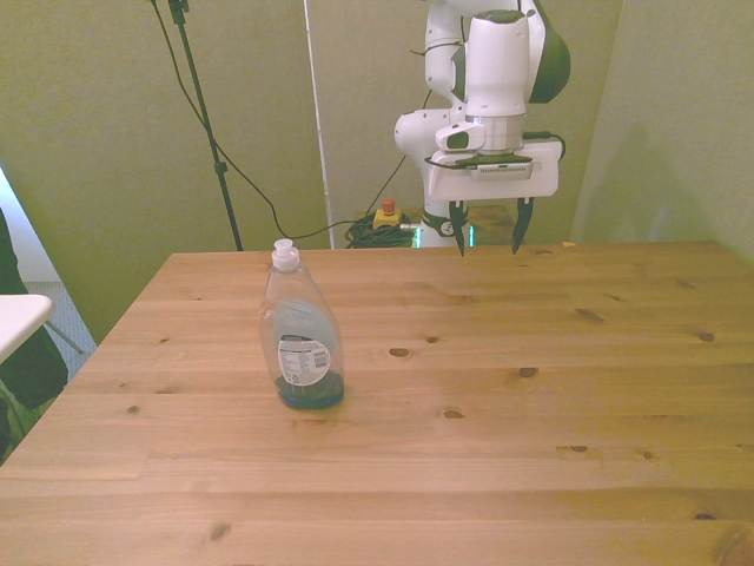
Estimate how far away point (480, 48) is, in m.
0.608
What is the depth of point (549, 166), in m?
0.685
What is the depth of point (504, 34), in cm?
59.1
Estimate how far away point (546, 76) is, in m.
0.685
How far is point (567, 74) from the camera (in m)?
0.699
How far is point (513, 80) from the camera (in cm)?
61.3
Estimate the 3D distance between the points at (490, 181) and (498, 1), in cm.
33.1
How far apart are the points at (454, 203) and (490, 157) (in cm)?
8.8
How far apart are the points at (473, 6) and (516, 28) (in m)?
0.259
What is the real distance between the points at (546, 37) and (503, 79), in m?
0.153
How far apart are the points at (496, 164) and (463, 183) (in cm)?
5.5
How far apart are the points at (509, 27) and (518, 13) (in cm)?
3.3
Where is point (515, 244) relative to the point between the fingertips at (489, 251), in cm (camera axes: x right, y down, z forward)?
3.9, -1.0, -1.5
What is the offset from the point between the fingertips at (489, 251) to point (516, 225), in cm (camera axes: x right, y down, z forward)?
3.6, -4.0, -2.9
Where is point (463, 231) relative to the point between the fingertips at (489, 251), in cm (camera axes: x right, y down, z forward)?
-4.8, -3.0, -2.6
